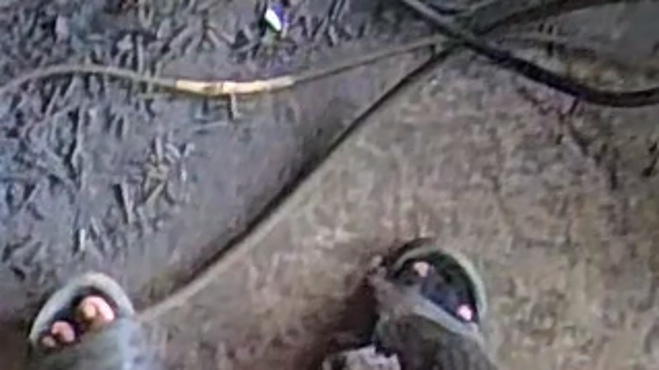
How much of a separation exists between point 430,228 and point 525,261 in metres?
0.09

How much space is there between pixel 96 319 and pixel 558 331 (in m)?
0.41

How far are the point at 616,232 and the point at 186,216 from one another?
0.38m

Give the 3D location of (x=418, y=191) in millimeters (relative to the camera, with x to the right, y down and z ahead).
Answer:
(79, 5, 1097)

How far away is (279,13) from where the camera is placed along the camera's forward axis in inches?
42.12

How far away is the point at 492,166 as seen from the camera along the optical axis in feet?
3.59

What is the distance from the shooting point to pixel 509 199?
43.37 inches

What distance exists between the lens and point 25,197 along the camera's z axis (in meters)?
1.09

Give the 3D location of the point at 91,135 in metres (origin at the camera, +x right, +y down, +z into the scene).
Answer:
(-0.213, -0.045, 1.080)

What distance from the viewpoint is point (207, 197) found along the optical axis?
109.4 centimetres

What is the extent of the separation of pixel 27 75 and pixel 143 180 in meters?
0.14

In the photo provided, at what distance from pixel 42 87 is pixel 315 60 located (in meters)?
0.24

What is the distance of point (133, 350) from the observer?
1.07 m

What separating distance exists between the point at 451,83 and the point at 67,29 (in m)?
0.34

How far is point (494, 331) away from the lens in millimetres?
1109

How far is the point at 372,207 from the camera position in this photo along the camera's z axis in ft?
3.62

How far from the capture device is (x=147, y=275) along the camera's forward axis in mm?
1099

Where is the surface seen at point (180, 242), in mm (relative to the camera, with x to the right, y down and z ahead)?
(-135, 53, 1097)
